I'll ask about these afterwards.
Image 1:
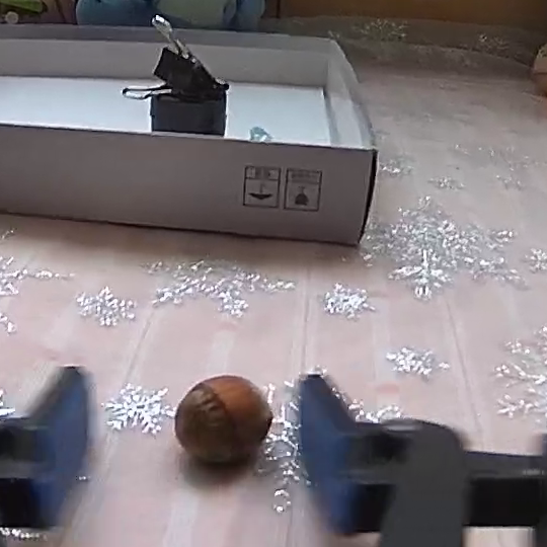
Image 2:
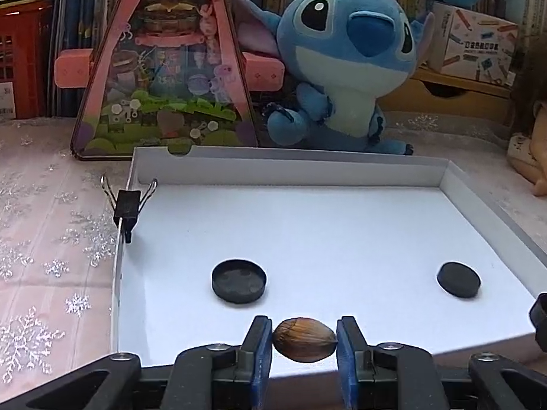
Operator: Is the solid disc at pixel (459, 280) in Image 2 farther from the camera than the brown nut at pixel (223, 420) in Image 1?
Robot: Yep
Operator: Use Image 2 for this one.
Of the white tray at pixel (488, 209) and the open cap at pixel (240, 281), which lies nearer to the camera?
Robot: open cap
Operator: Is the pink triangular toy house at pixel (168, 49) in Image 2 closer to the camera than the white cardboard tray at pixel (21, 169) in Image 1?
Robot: Nope
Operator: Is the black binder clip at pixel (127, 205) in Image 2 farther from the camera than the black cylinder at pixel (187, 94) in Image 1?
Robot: Nope
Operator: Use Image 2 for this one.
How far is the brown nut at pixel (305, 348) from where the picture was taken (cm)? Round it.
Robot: 15
